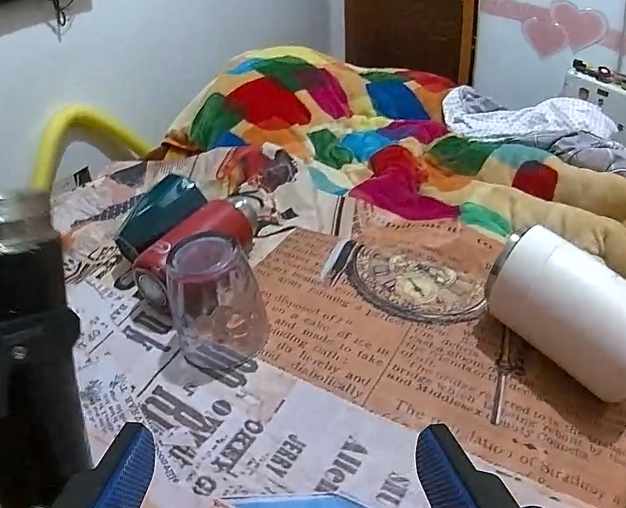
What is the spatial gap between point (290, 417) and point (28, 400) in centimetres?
17.6

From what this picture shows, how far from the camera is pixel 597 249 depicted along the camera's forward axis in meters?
0.53

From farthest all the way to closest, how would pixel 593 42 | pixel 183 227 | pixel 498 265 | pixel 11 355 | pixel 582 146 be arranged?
pixel 593 42 → pixel 582 146 → pixel 183 227 → pixel 498 265 → pixel 11 355

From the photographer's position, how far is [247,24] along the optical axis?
6.391 ft

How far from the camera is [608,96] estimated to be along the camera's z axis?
4.373 feet

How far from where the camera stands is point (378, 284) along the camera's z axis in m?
0.38

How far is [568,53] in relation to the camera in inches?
62.85

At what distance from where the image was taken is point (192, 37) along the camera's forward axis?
1656 millimetres

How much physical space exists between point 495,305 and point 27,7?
1.46m

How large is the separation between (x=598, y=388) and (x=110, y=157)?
5.339ft

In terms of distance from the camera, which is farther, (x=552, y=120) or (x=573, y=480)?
(x=552, y=120)

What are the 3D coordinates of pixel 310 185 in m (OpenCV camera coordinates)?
(-0.003, -0.103, 0.638)

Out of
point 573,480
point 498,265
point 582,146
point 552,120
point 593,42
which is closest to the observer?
point 573,480

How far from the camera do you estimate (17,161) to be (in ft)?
3.68

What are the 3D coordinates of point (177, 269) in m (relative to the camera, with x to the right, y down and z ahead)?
(-0.092, 0.009, 0.283)

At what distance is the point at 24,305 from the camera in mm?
134

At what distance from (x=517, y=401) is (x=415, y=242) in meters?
0.30

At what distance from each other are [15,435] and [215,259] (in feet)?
0.57

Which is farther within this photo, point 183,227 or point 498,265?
point 183,227

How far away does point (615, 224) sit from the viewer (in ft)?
1.79

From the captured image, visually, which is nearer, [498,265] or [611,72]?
[498,265]

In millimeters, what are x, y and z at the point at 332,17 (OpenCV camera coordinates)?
(162, -1645, 2655)

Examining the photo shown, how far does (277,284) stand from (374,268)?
9.0 centimetres
